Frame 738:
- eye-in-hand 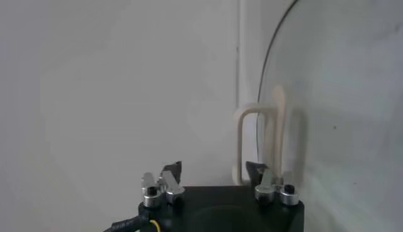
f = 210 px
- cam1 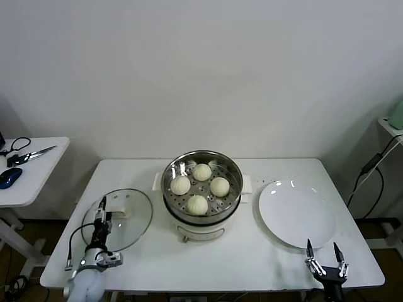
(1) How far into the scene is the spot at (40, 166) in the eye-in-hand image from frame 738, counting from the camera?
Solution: 559 mm
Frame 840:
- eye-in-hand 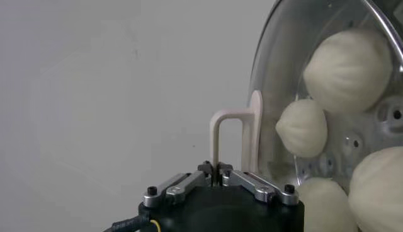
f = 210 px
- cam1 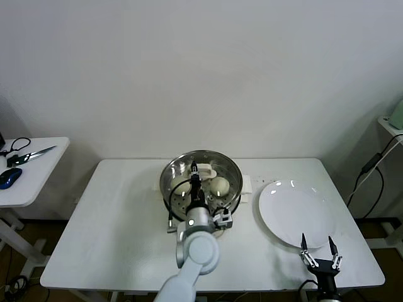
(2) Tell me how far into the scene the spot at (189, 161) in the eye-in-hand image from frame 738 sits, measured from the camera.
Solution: 562 mm
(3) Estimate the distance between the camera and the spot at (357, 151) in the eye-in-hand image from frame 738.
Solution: 135 mm
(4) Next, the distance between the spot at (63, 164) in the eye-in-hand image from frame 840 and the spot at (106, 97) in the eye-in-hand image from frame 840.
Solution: 216 mm
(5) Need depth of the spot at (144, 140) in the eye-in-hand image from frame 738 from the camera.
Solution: 547 mm
